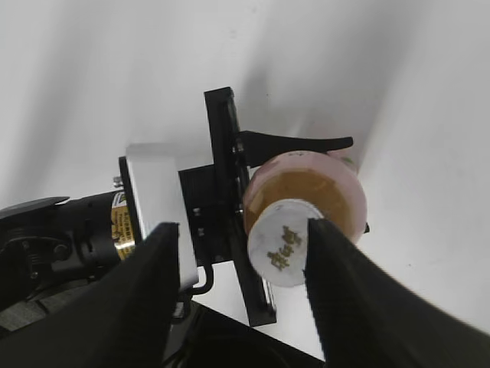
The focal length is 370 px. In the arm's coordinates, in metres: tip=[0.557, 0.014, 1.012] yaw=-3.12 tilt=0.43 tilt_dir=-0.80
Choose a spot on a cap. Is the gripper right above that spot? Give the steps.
Cap: pixel (279, 244)
Where the gripper would land: (251, 240)
Error right in the picture ≈ 0.010 m
Error up in the picture ≈ 0.000 m
Picture right, in the arm's axes = (cos(yaw), sin(yaw)) = (cos(-3.12), sin(-3.12)) = (-1.000, -0.022)
Picture up, in the arm's axes = (-sin(yaw), cos(yaw)) = (0.022, -1.000)
Move = error right · picture right + error up · picture up = 0.010 · (-1.000, -0.022) + 0.000 · (0.022, -1.000) = (-0.010, 0.000) m
New position = tip + move = (0.557, 0.014) + (-0.010, 0.000) = (0.547, 0.014) m
Distance to move = √((-0.010)² + 0.000²) = 0.010 m
Lined up (within 0.02 m)? 0.010 < 0.02, so yes
